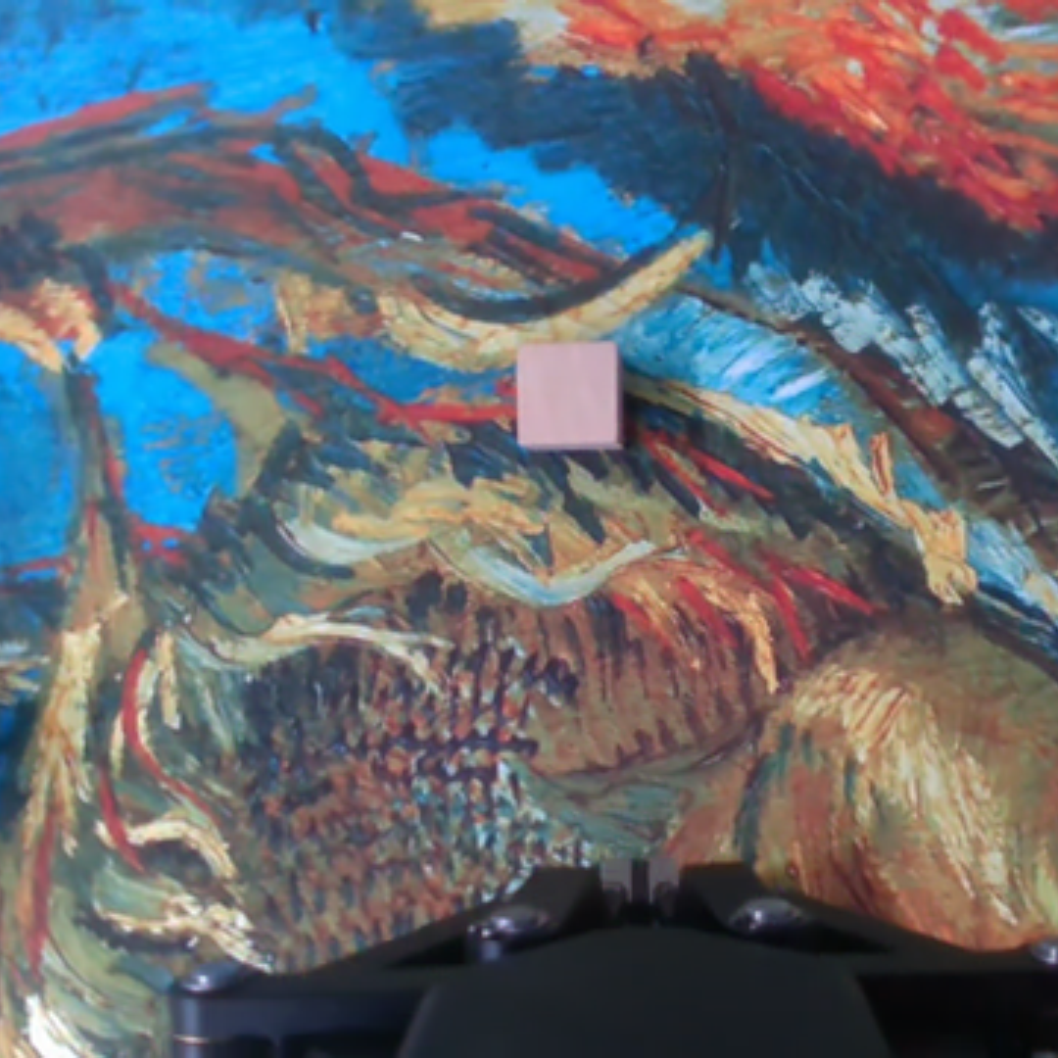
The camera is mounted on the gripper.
Q1. What width must the gripper clear to close on the small block at 568,371 in centimeters?
A1. 3.0 centimetres.

Q2. Could you estimate how far the small block at 568,371 is from the camera in centimeters?
A2. 38.5 centimetres.

